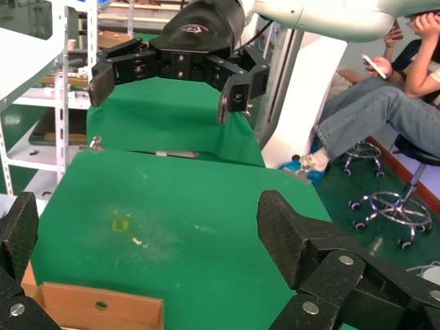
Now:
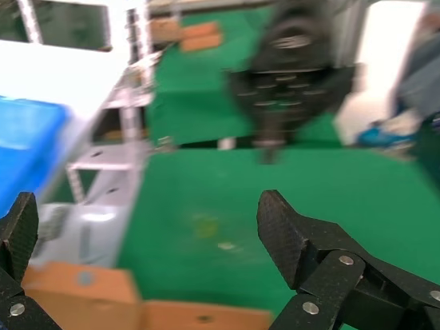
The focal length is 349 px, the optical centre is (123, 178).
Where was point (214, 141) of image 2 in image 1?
[149, 152]
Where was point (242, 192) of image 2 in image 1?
[160, 194]
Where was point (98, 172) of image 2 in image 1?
[35, 172]
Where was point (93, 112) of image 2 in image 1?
[16, 87]
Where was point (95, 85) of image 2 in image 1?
[23, 65]
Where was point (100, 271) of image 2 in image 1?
hidden
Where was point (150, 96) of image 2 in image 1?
[92, 99]
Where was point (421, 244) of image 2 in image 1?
hidden
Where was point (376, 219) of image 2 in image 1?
hidden
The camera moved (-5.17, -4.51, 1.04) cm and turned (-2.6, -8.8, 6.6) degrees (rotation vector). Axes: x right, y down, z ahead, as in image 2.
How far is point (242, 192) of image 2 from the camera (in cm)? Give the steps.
Match in image 1: (160, 194)
Lens distortion: small
With the camera's turn undone = (160, 194) rotated by (2.6, 8.8, -6.6) degrees = (216, 171)
Disparity in x = 216 - 242 = -26 px
Pixels from centre = 216 - 123 = 93 px
Depth = (focal length · move right - pixels from centre · move ahead) / disparity = (349 · (-5.17) - 93 · 1.04) / (-26) = (-1804.33 - 96.72) / (-26) = -1901.05 / (-26) = 73.1 cm
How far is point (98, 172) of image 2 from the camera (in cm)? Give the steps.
Match in image 1: (35, 172)
Lens distortion: small
With the camera's turn undone = (35, 172) rotated by (2.6, 8.8, -6.6) degrees = (89, 163)
Disparity in x = 89 - 98 = -9 px, too small to triangulate
Depth ≈ 194.0 cm
